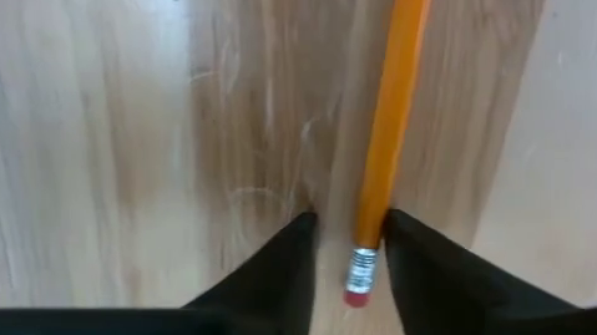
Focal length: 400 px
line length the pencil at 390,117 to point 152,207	6 cm
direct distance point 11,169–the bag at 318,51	bag not visible
